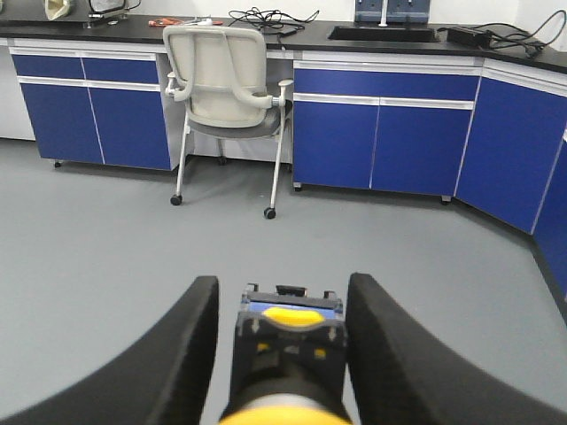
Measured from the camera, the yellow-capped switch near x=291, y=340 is 0.10 metres away.
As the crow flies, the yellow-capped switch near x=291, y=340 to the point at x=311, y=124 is 2.03 metres.
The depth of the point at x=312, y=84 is 1.99 metres.
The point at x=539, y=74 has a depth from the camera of 1.63 metres.
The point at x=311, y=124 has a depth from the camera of 2.08 metres.
